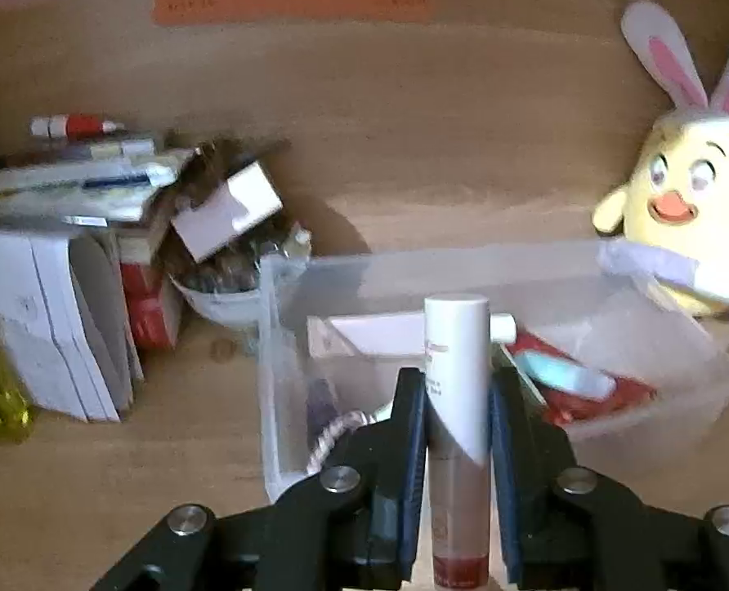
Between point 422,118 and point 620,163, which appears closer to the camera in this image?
point 422,118

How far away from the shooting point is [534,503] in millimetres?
69

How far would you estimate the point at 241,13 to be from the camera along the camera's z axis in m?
0.312

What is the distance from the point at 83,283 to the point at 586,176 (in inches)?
16.63

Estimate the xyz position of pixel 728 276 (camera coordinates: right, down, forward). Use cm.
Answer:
(26.5, -1.0, 29.9)

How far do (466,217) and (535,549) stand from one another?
39.7 centimetres

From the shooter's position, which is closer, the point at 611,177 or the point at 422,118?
the point at 422,118

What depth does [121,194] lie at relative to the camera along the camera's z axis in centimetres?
25.6

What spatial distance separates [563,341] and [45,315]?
1.170ft

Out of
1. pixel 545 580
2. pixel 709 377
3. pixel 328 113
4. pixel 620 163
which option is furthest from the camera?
pixel 620 163

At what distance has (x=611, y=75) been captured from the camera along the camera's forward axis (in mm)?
372

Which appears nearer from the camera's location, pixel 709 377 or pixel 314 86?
pixel 709 377

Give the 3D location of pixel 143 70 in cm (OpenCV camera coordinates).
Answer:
(-17.2, -16.0, 32.2)

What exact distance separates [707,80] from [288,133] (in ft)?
1.323

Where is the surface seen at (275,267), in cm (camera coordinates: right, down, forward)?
(-5.5, -1.7, 30.7)

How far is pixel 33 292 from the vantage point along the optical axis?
0.775ft

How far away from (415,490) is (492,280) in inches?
10.95

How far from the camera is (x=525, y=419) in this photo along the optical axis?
91mm

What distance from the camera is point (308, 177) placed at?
1.296 ft

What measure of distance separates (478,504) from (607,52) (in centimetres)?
40.5

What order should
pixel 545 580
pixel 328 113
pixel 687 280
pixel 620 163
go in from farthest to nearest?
pixel 620 163, pixel 328 113, pixel 687 280, pixel 545 580

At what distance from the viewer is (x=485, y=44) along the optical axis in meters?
0.349

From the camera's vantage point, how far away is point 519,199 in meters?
0.436
